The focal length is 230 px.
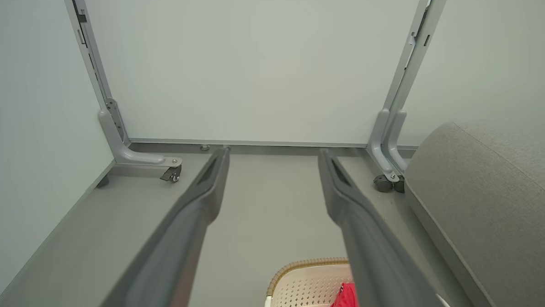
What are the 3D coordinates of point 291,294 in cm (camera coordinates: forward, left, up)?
(45.3, -3.9, -28.1)

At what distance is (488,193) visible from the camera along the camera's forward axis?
445 millimetres

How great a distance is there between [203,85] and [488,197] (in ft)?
2.574

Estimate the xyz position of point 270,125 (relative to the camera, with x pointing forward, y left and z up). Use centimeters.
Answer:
(83.3, 0.5, 10.7)

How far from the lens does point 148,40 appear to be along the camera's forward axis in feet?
2.075

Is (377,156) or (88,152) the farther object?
(377,156)

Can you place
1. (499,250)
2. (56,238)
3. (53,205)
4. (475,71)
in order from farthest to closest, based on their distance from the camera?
1. (475,71)
2. (56,238)
3. (53,205)
4. (499,250)

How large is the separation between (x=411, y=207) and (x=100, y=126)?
96.3cm

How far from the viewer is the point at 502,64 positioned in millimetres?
750

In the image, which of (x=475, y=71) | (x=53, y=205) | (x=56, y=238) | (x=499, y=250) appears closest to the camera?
(x=499, y=250)

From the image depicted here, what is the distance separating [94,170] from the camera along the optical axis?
629 millimetres

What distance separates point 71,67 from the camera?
0.510 m

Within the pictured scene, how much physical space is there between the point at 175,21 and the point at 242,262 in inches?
26.92

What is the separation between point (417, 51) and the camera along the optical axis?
714mm

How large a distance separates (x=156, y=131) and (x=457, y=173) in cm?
91.6

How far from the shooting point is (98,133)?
0.633 metres

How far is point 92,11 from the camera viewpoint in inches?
22.59

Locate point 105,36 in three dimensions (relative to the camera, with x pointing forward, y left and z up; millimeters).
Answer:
(615, 488, 343)

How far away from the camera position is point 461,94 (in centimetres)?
81.2

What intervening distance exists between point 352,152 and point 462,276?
0.563m

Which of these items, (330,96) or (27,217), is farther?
(330,96)

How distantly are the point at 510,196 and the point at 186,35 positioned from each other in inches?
33.38

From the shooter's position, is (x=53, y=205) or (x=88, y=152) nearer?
(x=53, y=205)
